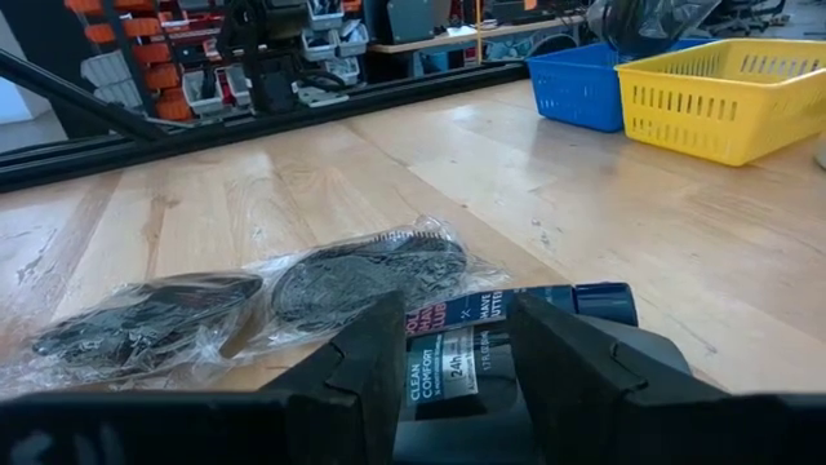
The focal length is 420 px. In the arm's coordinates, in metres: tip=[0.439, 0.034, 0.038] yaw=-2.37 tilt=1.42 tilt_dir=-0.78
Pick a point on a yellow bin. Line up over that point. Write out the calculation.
Yellow bin: at (724, 98)
Where the gripper would land: (461, 342)
Offset right in the picture ≈ 0.182 m
Offset up in the picture ≈ 0.183 m
Picture right, in the arm's axes = (cos(yaw), sin(yaw)) = (cos(-2.37), sin(-2.37)) = (-0.717, -0.697)
Picture up, in the arm's axes = (-sin(yaw), cos(yaw)) = (0.697, -0.717)
Move = offset right × picture right + offset up × picture up = 0.182 × (-0.717, -0.697) + 0.183 × (0.697, -0.717) = (-0.003, -0.258) m
Goal = tip + move = (0.439, 0.034) + (-0.003, -0.258) = (0.436, -0.224) m
Length of the move = √((-0.003)² + (-0.258)²) = 0.258 m
Already lined up (within 0.02 m)? 0.258 ≥ 0.02, so no
